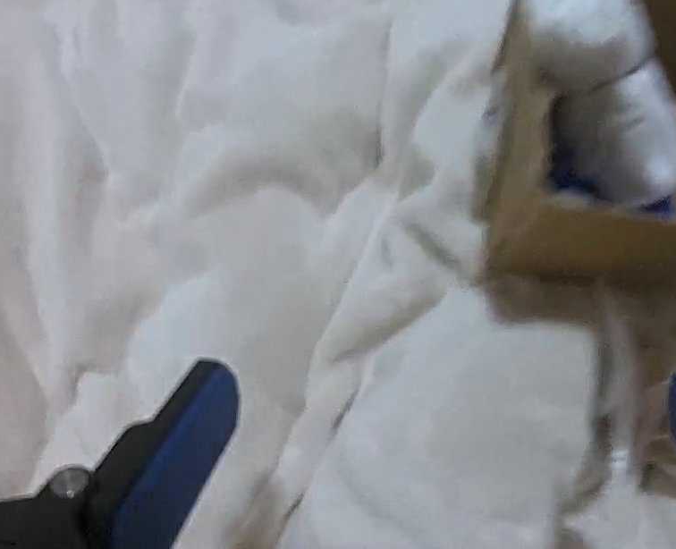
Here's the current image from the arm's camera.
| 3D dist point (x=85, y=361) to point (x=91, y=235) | 5.8 cm |
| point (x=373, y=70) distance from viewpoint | 27.3 cm |
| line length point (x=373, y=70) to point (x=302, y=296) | 13.0 cm |
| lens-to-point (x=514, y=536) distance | 14.9 cm |
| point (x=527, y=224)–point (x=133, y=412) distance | 16.4 cm |
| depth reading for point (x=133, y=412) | 20.6 cm |
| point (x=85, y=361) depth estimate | 21.6 cm |
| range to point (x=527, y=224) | 15.8 cm |
